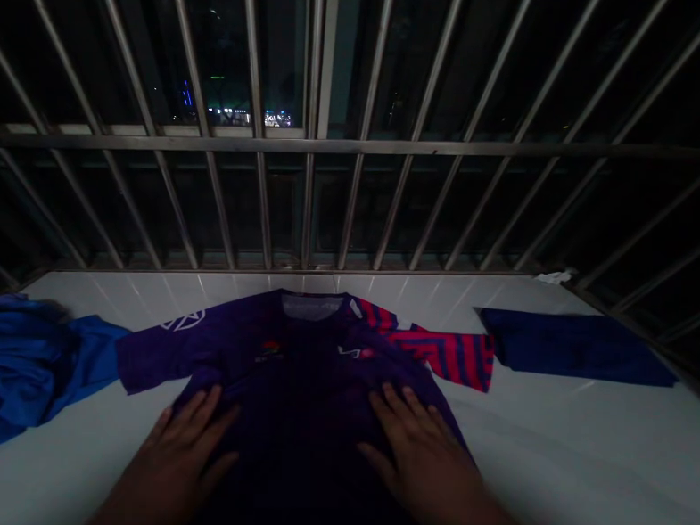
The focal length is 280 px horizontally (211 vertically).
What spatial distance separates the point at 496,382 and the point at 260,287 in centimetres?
61.7

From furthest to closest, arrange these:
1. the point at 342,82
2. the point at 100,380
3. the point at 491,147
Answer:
1. the point at 491,147
2. the point at 342,82
3. the point at 100,380

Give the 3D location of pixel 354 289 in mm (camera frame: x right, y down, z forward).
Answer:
(10, 107, 862)

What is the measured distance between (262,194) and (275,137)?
0.498 ft

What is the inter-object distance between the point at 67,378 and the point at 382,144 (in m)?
0.785

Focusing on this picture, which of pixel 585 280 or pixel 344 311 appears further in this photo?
pixel 585 280

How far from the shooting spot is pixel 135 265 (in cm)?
69.7

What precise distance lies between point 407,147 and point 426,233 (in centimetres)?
28.5

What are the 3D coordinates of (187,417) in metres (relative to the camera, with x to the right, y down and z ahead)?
(-0.223, 0.284, 0.365)

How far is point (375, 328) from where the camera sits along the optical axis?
610mm

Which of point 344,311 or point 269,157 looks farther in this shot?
point 344,311

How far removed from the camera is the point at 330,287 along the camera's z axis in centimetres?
84.4

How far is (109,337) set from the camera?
493 millimetres

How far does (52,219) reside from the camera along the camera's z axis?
0.571 m

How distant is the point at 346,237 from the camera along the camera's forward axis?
2.329 feet

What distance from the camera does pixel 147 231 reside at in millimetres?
624

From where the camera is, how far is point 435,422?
0.422 m

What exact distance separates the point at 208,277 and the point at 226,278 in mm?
53

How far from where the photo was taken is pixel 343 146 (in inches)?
20.78

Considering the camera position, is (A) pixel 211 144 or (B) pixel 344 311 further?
(B) pixel 344 311

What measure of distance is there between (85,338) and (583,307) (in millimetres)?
1154

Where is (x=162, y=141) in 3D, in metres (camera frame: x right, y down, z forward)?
(-0.347, -0.299, 0.449)

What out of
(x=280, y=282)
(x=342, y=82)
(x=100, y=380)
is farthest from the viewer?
(x=280, y=282)
